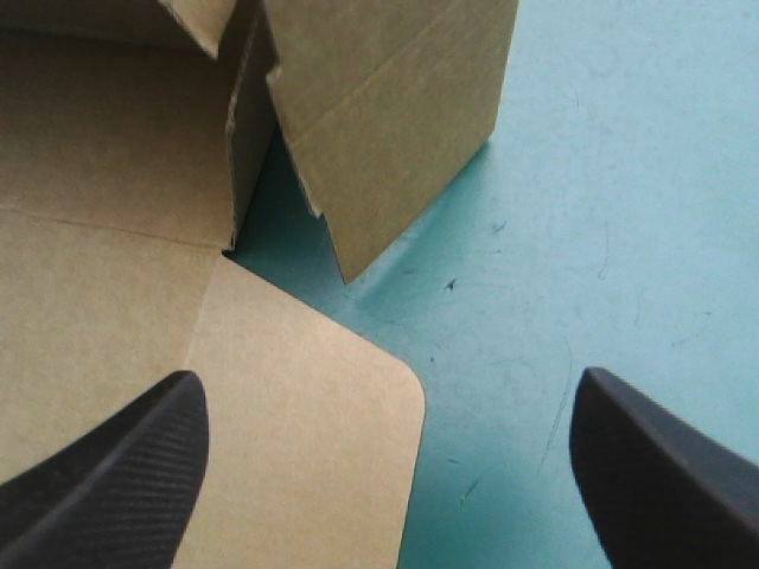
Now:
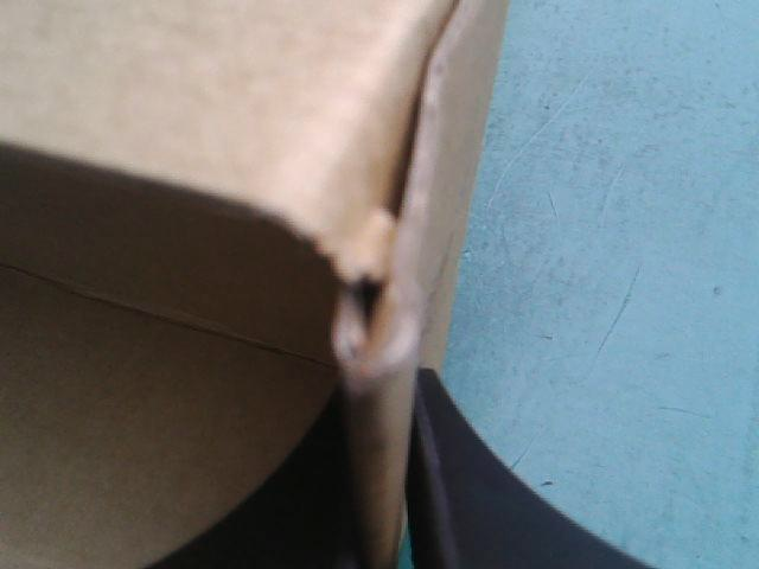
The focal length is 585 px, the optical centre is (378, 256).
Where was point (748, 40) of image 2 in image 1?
out of view
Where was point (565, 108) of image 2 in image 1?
out of view
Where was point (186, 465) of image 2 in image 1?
[80, 144]
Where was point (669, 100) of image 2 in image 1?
out of view
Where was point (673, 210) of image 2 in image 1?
out of view
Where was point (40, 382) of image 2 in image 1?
out of view
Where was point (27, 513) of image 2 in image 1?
out of view
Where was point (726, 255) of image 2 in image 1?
out of view
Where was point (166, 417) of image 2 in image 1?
[56, 117]
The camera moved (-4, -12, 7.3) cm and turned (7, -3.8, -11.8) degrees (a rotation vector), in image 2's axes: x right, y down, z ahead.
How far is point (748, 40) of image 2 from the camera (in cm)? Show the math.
Match in image 1: out of view, so can't triangulate
Estimated depth ≈ 30.6 cm
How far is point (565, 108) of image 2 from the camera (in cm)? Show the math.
Match in image 1: out of view, so can't triangulate
Estimated depth ≈ 29.2 cm
